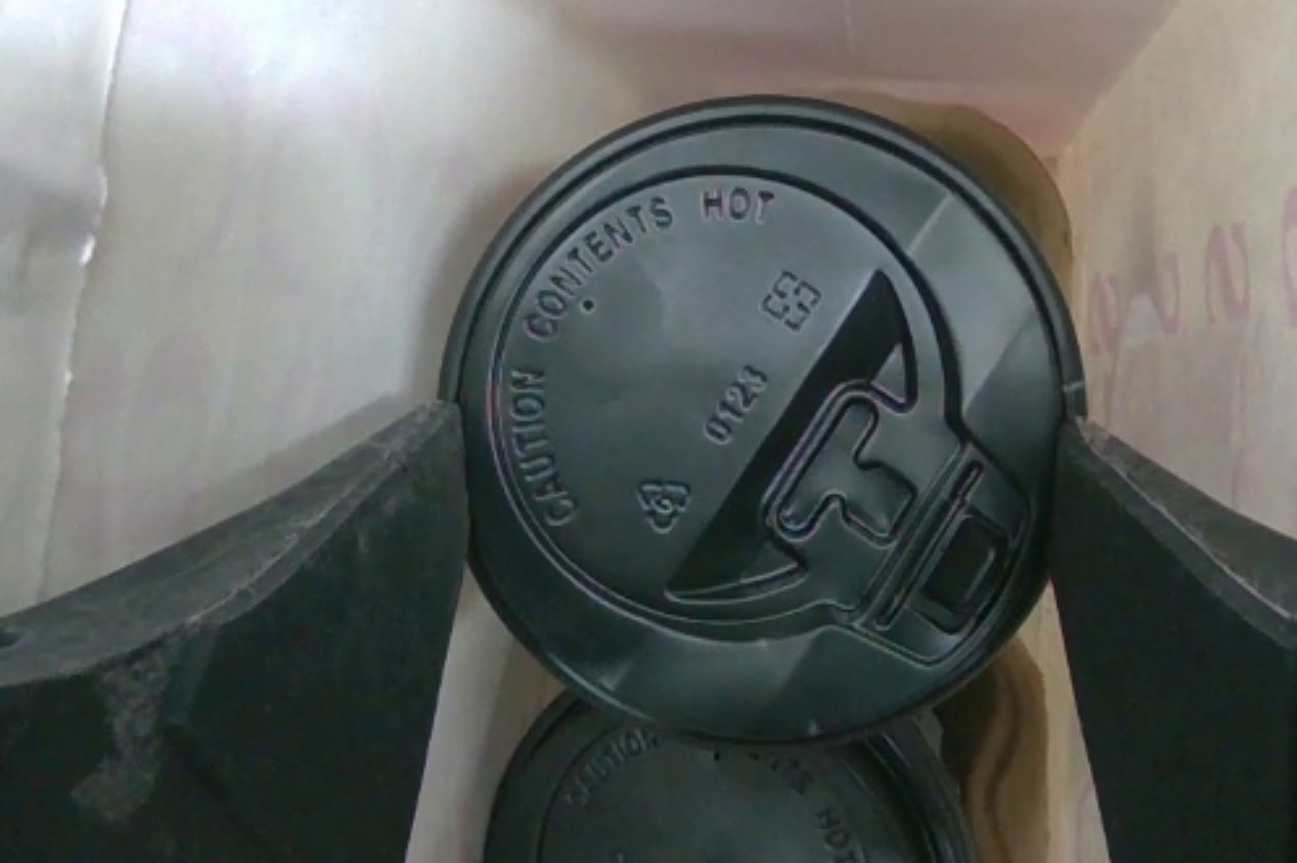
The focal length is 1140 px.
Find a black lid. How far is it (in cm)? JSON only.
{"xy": [759, 372], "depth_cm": 14.4}
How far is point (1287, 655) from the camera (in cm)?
7.8
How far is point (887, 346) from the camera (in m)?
0.14
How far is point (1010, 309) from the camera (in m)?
0.14
